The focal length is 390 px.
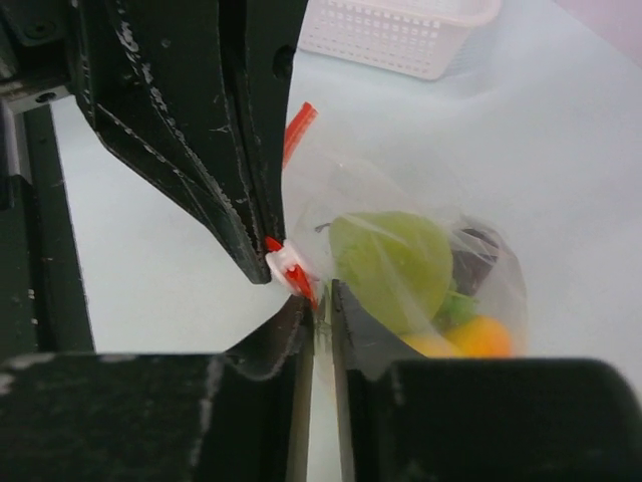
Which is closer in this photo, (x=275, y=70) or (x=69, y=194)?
(x=275, y=70)

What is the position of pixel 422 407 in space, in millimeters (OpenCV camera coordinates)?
(9, 14, 33)

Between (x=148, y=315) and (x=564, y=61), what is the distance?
0.585 meters

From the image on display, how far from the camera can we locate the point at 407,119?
0.447 m

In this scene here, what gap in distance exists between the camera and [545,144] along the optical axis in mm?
433

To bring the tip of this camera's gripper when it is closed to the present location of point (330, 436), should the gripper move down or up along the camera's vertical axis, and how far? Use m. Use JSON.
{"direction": "down", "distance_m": 0.130}

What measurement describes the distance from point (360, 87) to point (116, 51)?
41.8cm

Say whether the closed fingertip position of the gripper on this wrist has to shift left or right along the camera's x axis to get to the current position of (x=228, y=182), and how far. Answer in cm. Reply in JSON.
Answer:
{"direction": "left", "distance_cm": 2.6}

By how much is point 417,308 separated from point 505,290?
140mm

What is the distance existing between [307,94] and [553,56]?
338mm

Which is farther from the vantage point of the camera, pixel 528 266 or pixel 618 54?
pixel 618 54

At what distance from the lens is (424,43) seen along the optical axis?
1.377ft

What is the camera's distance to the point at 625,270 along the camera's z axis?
35.7 cm

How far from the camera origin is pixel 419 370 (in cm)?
3.4

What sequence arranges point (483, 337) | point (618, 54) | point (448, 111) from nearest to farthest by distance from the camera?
point (483, 337) < point (448, 111) < point (618, 54)

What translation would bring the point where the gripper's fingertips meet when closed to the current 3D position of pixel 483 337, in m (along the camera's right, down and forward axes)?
(0.119, 0.055, 0.137)

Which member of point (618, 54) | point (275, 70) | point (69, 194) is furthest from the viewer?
point (618, 54)

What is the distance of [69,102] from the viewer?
461mm

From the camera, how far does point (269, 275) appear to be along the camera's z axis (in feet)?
0.471

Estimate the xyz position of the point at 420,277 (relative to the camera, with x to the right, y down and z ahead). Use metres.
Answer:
(0.060, 0.023, 0.241)

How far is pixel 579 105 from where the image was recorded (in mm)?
465

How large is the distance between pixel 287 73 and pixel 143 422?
0.094 metres

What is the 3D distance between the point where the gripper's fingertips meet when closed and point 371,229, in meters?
0.100

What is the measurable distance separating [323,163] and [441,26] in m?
0.183

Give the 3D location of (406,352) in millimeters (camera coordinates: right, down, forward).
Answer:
(17, 23, 80)

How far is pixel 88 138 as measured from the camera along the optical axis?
432 mm

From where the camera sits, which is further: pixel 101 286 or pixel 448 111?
pixel 448 111
